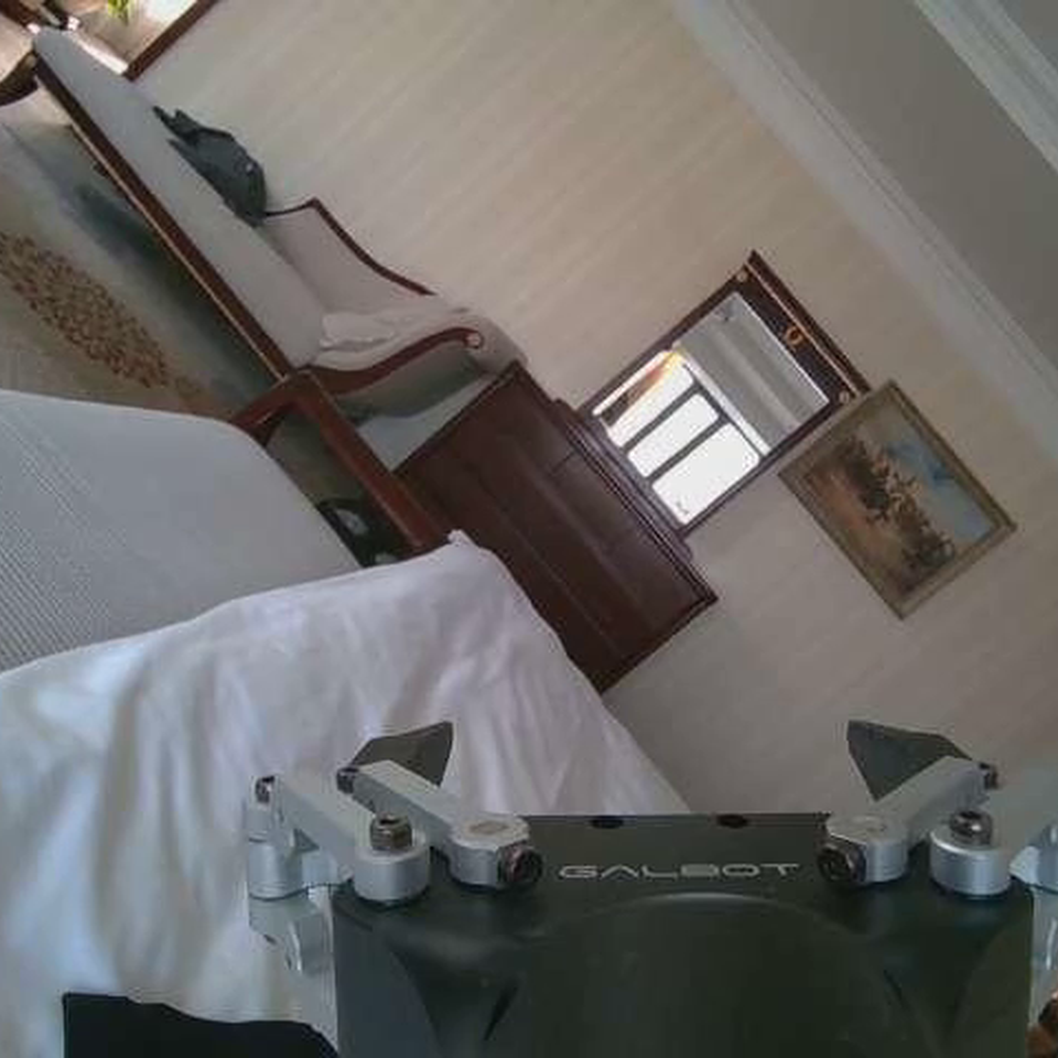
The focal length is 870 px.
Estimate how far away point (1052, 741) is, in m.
3.669
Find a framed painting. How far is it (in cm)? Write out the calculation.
Pixel: (882, 483)
Endpoints: (833, 426), (959, 573)
Apparent size = sqrt((959 - 833)^2 + (573 - 426)^2) = 194 px
True size ≈ 81.9 cm
Distance = focal length * true size / apparent size = 870 * 81.9 / 194 = 367.3 cm
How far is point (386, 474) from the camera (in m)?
1.767
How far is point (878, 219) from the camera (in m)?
3.594
